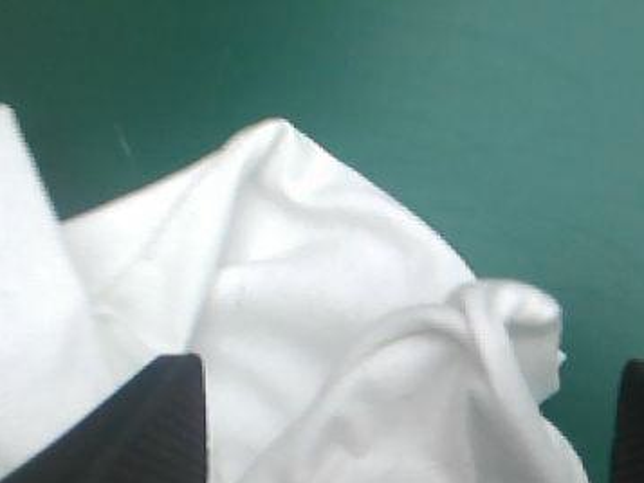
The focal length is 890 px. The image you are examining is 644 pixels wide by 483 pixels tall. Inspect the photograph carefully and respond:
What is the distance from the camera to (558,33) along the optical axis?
0.217 meters

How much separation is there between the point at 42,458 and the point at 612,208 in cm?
15.5

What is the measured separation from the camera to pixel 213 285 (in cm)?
22.2

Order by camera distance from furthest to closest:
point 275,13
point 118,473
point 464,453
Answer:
point 275,13
point 464,453
point 118,473

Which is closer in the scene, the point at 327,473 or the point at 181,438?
the point at 181,438

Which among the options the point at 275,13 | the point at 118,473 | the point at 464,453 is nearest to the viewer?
the point at 118,473

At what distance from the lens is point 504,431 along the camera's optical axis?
18.2 centimetres

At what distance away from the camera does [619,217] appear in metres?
0.211

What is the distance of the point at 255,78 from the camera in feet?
0.774

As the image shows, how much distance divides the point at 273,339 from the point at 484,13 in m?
0.098

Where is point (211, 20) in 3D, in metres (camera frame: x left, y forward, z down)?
(0.029, 0.240, -0.059)

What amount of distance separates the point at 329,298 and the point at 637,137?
0.085 meters

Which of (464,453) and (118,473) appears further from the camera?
(464,453)

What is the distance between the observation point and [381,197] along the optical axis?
219 millimetres

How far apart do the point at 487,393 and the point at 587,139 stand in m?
0.071

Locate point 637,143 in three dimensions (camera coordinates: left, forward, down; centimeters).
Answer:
(-7.7, 21.1, -2.4)

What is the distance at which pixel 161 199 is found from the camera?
0.229 metres

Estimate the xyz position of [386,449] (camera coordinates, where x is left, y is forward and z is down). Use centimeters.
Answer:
(-1.4, 19.7, 4.5)

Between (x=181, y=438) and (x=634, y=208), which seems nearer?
(x=181, y=438)

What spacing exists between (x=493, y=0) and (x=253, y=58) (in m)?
0.065

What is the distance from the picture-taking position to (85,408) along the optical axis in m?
0.189

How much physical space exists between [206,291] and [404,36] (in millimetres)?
81

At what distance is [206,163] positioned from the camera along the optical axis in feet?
0.749
